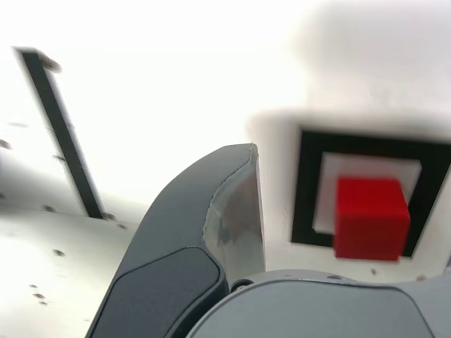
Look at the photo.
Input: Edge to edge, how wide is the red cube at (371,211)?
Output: ~4.2 centimetres
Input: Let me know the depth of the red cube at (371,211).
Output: ~18.6 centimetres
